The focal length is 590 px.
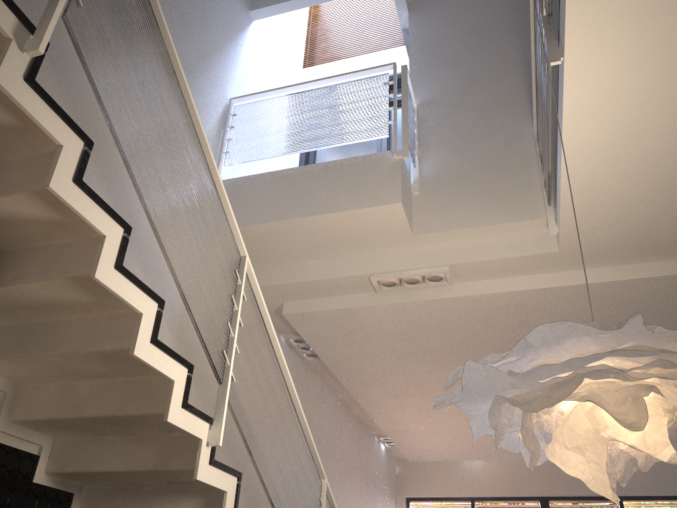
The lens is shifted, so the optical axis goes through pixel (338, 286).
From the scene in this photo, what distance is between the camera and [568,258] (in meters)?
4.46

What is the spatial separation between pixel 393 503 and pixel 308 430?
6.86 metres

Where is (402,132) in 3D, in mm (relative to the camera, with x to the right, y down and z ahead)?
(502, -1196, 4561)

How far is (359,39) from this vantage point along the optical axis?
24.7 ft

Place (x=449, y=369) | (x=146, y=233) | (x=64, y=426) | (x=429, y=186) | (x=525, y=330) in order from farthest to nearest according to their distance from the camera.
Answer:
1. (x=449, y=369)
2. (x=525, y=330)
3. (x=429, y=186)
4. (x=146, y=233)
5. (x=64, y=426)

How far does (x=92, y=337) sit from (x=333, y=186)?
257cm

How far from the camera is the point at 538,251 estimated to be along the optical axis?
4429 mm

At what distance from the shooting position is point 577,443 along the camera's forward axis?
5.98 ft

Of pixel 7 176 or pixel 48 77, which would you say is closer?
pixel 7 176

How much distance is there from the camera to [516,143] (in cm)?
476

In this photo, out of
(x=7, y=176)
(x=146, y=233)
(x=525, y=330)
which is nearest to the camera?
(x=7, y=176)

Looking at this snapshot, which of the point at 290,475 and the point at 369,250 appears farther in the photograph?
the point at 369,250

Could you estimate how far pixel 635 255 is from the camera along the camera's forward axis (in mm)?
4381

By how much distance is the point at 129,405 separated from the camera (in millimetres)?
2512

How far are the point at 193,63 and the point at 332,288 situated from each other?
218cm

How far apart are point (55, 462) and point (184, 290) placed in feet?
3.80

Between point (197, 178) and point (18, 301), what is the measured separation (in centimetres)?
92

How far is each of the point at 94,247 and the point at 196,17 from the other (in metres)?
3.47

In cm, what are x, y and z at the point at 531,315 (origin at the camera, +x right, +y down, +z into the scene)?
(166, 25, 503)

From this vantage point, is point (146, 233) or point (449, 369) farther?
point (449, 369)

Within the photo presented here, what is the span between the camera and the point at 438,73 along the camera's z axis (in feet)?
17.7

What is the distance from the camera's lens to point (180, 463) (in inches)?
104

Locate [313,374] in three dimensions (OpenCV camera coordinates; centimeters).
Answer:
(-29, 101, 672)
